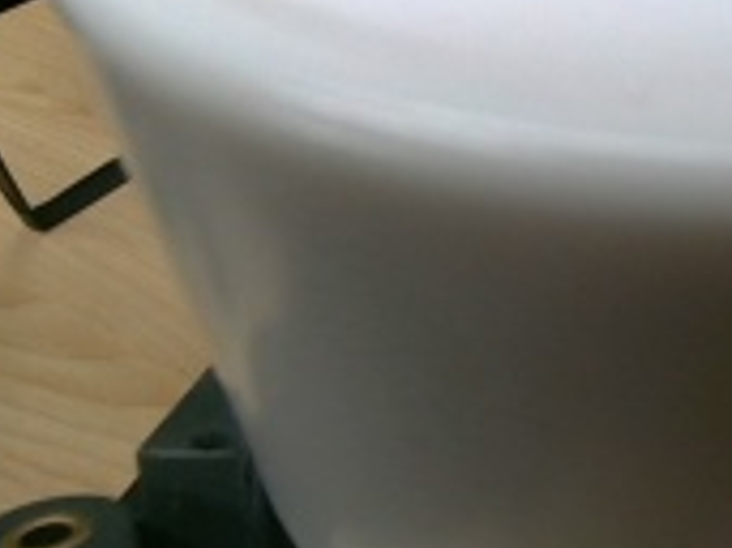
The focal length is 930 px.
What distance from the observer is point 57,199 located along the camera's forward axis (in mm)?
431

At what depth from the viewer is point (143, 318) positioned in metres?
0.377

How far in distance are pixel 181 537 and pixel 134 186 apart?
0.377 metres

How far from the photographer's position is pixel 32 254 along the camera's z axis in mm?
412

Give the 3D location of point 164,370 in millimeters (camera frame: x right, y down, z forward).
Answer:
(-69, 35, 356)

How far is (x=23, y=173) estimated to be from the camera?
450 millimetres

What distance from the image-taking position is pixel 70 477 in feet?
1.077

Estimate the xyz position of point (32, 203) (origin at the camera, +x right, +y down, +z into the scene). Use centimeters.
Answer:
(-13.8, -3.0, 43.4)

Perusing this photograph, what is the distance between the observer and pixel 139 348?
367mm

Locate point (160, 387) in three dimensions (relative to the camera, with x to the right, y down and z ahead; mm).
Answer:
(-70, 40, 351)

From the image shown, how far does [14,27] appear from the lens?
0.545 metres

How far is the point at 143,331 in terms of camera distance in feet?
1.222

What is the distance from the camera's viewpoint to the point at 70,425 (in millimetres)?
344
